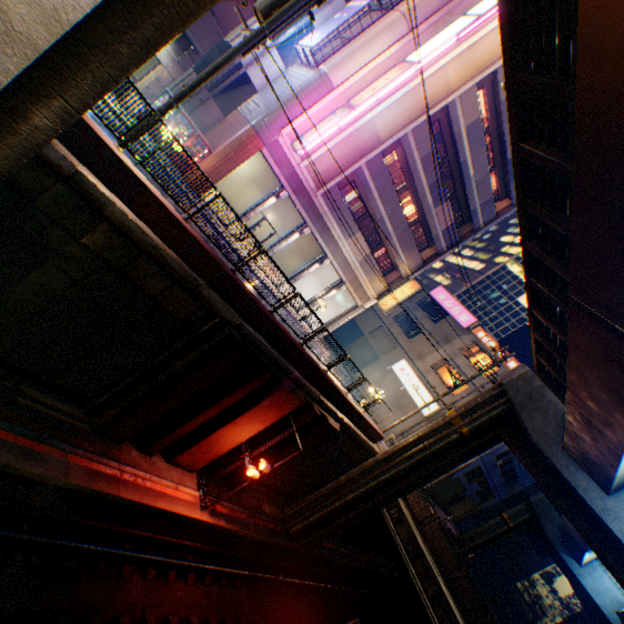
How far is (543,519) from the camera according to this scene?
34.1 m

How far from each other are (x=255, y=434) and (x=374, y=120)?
701 inches

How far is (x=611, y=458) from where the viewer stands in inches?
455

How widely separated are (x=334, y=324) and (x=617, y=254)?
904 inches

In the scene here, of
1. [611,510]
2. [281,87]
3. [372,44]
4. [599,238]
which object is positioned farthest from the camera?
[281,87]

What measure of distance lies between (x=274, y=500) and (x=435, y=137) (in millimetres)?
25929

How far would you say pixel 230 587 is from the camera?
14.8 metres

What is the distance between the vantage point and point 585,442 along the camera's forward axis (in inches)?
502

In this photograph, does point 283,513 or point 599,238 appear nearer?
point 599,238

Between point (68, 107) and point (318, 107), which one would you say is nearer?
point (68, 107)

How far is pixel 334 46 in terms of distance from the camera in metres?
19.9

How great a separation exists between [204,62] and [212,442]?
2525 centimetres

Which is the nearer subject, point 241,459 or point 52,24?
point 52,24

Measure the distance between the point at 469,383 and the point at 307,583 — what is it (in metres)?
20.2

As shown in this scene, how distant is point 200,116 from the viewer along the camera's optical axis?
21.7 meters

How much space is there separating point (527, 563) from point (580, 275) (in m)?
78.1

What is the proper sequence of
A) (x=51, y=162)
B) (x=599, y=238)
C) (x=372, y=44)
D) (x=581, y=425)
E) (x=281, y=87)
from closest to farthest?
(x=599, y=238) < (x=51, y=162) < (x=581, y=425) < (x=372, y=44) < (x=281, y=87)

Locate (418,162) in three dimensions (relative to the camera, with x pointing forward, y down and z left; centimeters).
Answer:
(2248, -919, -653)

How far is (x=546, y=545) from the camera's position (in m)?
33.9

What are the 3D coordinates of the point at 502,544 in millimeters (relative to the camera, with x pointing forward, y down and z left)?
(61147, 40405, -32924)

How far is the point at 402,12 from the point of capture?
18020 mm

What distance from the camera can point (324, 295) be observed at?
2687 centimetres

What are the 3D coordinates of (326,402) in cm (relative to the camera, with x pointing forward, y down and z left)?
(1644, 424, -68)
